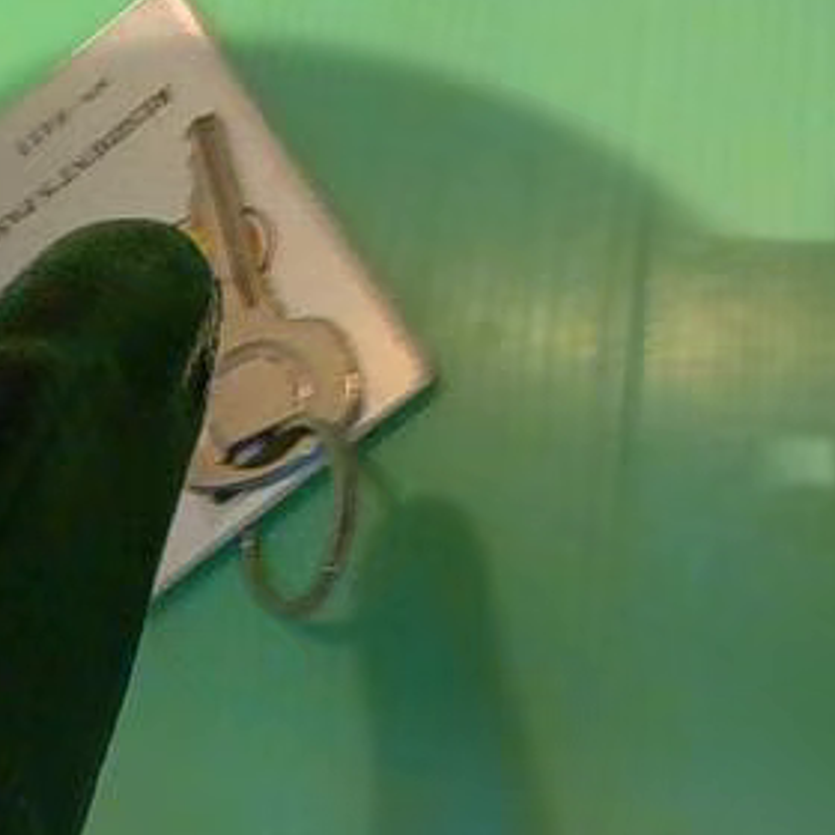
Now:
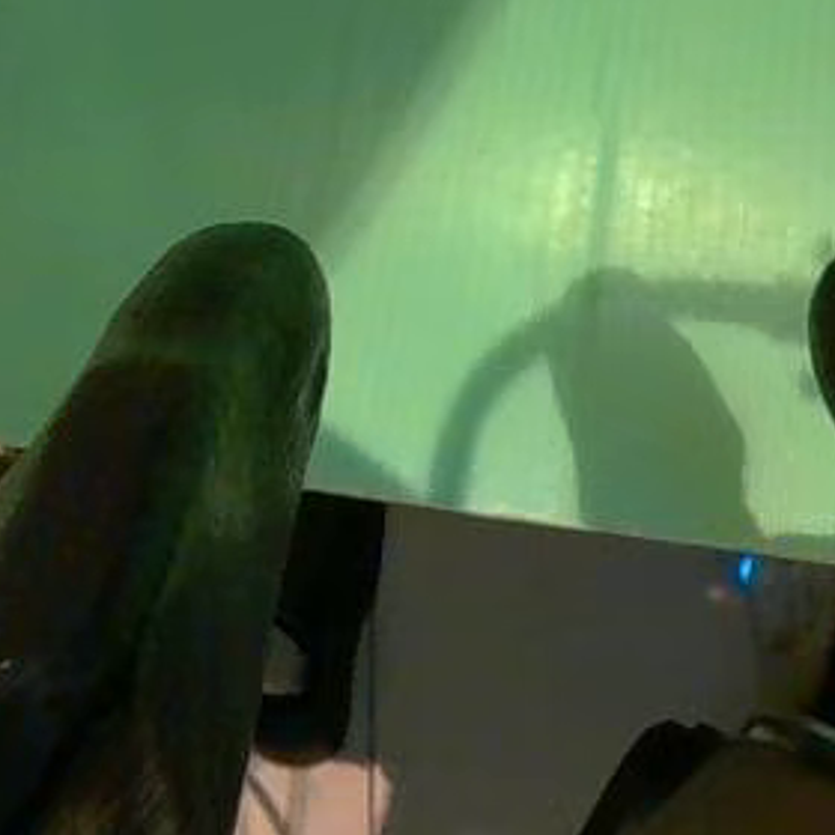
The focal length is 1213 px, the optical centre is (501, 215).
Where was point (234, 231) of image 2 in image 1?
on the gripper
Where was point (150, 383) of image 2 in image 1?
on the gripper
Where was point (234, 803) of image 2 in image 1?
on the gripper
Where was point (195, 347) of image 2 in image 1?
on the gripper
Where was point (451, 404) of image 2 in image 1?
out of view
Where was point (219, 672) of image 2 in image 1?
on the gripper
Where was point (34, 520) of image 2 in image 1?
on the gripper
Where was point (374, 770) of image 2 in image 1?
out of view
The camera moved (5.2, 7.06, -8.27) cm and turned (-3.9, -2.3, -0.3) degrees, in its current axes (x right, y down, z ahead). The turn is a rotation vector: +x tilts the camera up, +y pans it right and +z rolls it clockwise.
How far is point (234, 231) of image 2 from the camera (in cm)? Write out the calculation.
Same point in image 1: it moves with the camera, so can't triangulate
Estimated depth: about 10.0 cm
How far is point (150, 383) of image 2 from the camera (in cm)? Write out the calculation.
Same point in image 1: it moves with the camera, so can't triangulate
Estimated depth: about 7.3 cm
